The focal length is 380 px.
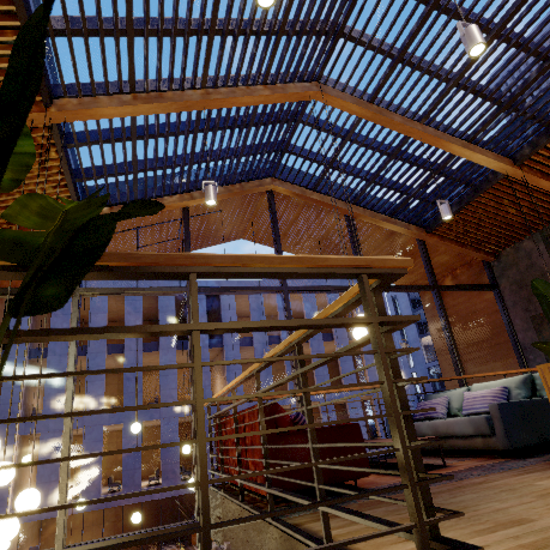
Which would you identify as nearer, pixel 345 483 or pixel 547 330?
pixel 345 483

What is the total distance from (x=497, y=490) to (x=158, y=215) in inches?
309

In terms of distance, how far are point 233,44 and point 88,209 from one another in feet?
17.2

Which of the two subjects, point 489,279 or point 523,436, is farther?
point 489,279

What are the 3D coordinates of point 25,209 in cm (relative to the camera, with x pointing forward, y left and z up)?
(107, 69, 18)

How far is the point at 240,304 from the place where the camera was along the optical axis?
1182 inches

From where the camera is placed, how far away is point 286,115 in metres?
7.20

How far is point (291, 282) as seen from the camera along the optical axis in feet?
91.8

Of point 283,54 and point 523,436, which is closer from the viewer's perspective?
point 523,436

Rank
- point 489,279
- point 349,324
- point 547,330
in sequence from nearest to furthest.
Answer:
1. point 349,324
2. point 547,330
3. point 489,279

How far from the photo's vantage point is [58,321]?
22.3 metres

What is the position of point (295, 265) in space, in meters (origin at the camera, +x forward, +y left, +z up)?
(1.27, -0.07, 0.03)

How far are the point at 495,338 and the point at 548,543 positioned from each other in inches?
384

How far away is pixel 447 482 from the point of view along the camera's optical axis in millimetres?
3362

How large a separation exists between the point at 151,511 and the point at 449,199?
27416 mm

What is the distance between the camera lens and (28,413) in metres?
21.3

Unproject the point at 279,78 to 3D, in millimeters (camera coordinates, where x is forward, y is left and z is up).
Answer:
(6522, -80, 3321)

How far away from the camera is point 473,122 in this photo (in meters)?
6.96

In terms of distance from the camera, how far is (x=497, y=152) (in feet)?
24.4

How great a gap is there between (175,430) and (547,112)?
21846 millimetres

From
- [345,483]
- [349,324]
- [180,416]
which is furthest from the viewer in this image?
[180,416]

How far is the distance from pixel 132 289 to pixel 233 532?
467cm

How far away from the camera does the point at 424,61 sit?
636cm
